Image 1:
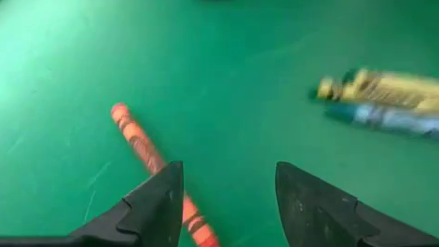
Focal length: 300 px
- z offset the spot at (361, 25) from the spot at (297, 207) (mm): 81
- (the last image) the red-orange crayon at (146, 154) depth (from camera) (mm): 147
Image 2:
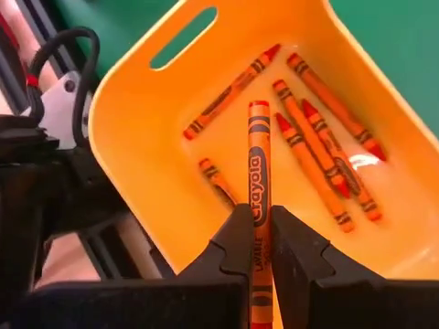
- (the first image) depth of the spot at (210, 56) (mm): 168
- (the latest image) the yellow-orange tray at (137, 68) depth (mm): 162
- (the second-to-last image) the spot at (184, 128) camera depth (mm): 156
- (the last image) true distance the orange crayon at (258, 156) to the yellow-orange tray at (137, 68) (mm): 97
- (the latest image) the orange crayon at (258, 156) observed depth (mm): 101
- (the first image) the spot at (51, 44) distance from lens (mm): 175
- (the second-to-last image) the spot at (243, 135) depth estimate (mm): 154
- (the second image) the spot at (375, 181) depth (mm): 192
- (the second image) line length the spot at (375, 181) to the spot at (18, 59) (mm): 303
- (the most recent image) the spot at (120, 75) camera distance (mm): 157
